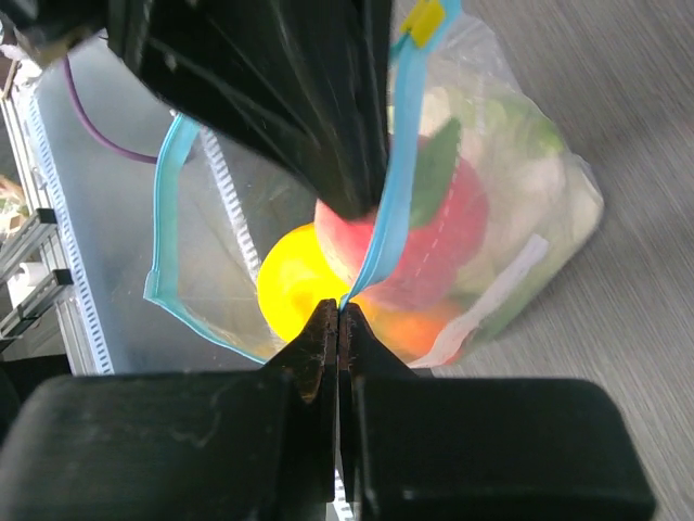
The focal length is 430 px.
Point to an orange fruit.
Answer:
(418, 327)

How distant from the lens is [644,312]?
31.1cm

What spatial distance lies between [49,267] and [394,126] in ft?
2.748

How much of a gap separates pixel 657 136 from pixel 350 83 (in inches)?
11.95

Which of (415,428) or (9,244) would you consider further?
(9,244)

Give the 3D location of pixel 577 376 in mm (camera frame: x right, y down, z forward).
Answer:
(182, 92, 335)

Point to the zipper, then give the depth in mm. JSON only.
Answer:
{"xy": [385, 232], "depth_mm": 131}

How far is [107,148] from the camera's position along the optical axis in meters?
0.648

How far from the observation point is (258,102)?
110 mm

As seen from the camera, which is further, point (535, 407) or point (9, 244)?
point (9, 244)

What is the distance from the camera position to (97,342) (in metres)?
0.682

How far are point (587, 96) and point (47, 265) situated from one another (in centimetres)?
85.9

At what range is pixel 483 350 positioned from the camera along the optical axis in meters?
0.372

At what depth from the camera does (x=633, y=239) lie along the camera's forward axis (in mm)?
312

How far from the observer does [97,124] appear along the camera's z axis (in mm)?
661

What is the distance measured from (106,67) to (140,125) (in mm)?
129

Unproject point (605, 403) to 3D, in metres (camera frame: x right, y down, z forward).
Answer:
(0.021, 0.012, 0.035)

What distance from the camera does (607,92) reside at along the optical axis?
31.7 centimetres

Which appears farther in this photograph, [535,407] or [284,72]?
[284,72]
